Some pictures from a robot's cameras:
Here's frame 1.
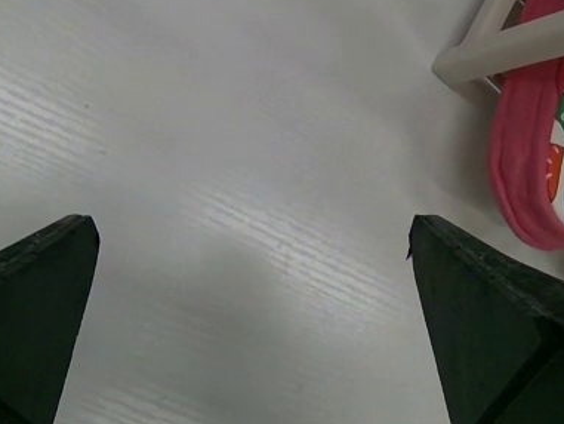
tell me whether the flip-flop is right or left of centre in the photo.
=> Right
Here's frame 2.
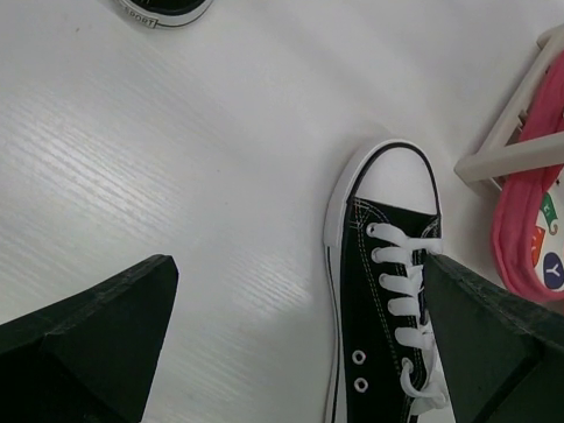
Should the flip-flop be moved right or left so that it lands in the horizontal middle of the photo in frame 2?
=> Left
